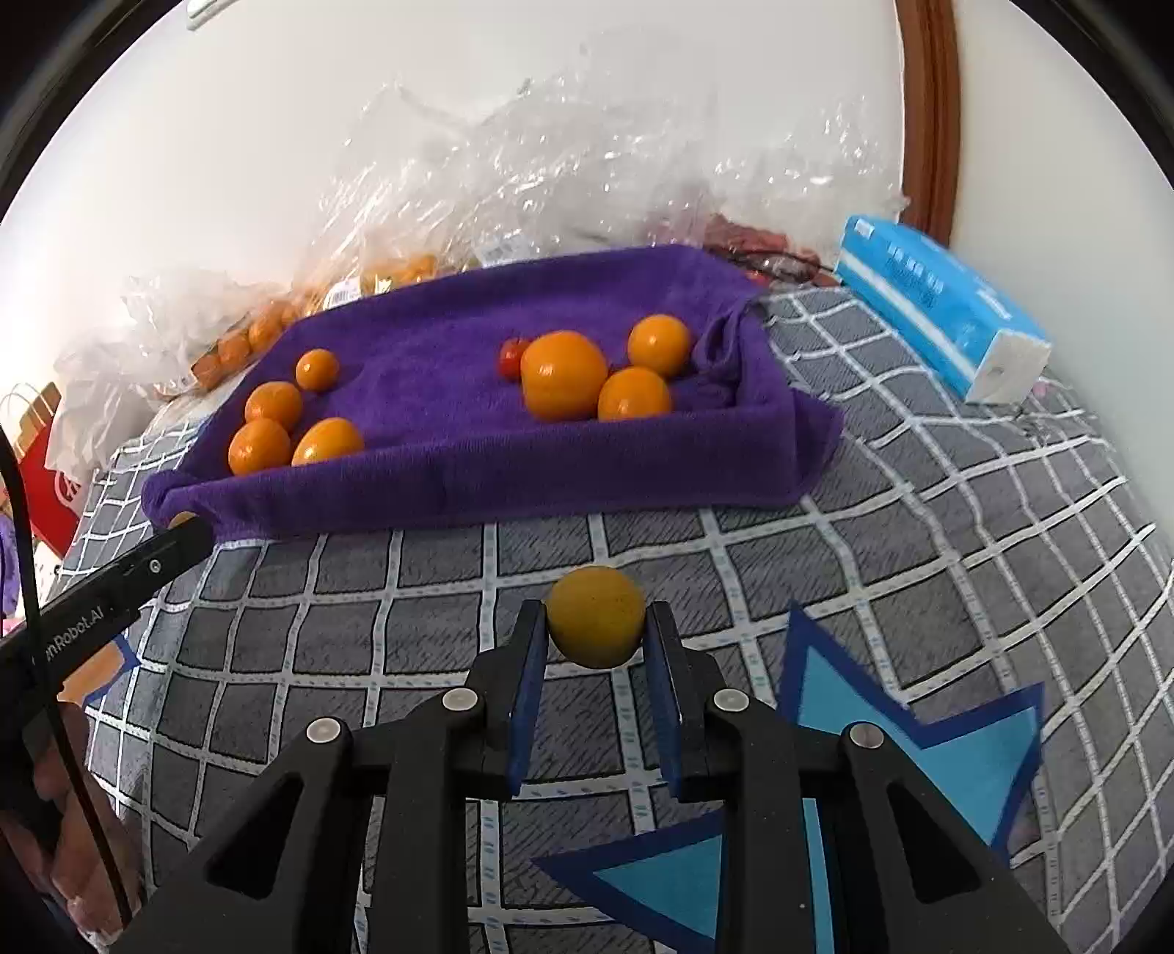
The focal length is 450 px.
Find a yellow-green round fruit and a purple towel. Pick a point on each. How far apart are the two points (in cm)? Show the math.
Yellow-green round fruit: at (593, 607), depth: about 10.7 cm
Purple towel: at (454, 445), depth: about 15.9 cm
Difference across the image: about 6.8 cm
Depth difference = 15.9 - 10.7 = 5.2 cm
Total distance = sqrt(difference across the image^2 + depth difference^2) = sqrt(6.8^2 + 5.2^2) = 8.6 cm
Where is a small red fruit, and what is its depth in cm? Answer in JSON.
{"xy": [511, 346], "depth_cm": 22.9}
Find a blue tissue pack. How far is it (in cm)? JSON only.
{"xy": [968, 332], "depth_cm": 17.3}
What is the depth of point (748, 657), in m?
0.129
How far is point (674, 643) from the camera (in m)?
0.093
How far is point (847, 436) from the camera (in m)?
0.184
